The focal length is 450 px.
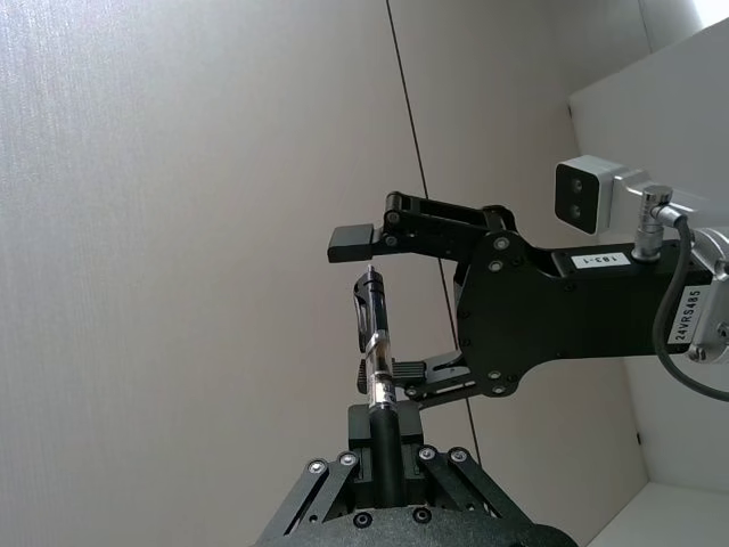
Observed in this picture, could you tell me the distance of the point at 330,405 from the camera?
1.347 feet

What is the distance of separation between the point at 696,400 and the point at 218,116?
2.544 ft

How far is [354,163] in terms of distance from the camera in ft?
1.577

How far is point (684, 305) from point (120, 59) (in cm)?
41.0

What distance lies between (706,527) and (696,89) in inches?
23.79

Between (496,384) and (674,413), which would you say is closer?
(496,384)

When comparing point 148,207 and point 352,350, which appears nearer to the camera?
point 148,207

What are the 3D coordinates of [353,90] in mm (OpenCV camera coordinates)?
(-14, -195, 497)

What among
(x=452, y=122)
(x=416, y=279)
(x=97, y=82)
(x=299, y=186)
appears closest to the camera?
(x=97, y=82)

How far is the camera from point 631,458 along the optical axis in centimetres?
72.6

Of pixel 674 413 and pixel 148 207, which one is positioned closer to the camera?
pixel 148 207

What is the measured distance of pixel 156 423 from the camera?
32.2 cm

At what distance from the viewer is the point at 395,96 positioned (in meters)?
0.537

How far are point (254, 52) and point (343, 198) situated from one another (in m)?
0.163

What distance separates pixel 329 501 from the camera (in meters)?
0.144

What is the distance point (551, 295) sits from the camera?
0.190 metres

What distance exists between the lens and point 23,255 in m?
0.293

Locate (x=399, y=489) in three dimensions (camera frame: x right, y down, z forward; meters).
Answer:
(0.011, 0.076, 0.151)

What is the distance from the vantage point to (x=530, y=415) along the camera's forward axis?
0.584 meters

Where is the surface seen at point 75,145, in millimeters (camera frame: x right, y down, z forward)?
(-211, -88, 323)

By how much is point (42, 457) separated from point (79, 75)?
26.9cm

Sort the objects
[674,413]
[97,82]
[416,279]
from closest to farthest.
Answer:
[97,82], [416,279], [674,413]

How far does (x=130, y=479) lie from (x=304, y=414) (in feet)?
0.460
